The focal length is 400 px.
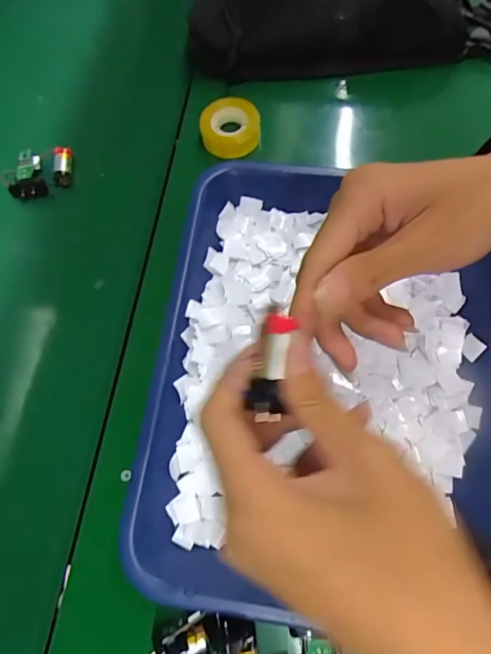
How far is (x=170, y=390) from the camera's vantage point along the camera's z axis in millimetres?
297

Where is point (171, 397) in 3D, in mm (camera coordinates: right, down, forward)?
(-55, 53, 298)

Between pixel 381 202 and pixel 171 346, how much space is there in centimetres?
18.1

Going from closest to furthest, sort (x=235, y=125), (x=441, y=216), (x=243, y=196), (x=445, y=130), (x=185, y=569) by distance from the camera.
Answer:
(x=441, y=216)
(x=185, y=569)
(x=243, y=196)
(x=235, y=125)
(x=445, y=130)

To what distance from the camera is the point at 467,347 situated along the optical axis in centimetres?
30.3

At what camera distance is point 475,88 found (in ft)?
1.461

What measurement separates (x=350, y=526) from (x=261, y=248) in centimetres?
25.7

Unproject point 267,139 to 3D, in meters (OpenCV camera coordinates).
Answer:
(0.028, -0.239, 0.508)

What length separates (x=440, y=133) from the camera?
1.577 feet

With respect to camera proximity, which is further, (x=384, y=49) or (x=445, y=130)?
(x=445, y=130)

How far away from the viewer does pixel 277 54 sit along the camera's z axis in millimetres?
404

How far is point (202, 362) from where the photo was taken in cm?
30.9

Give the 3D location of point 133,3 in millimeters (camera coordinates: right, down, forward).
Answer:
(-225, -647, 799)

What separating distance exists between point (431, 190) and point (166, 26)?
3.345ft

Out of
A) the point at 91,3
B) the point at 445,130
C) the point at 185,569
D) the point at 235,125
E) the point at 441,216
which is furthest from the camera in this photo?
the point at 91,3

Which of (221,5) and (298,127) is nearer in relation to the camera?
(221,5)

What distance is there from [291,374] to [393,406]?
16.5 centimetres

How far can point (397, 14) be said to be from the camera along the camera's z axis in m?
0.382

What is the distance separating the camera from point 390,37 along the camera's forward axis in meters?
0.398

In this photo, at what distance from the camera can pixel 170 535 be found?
280mm

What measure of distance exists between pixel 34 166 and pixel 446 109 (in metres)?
0.453

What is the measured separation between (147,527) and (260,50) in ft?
1.455

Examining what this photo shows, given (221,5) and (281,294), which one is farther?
(221,5)
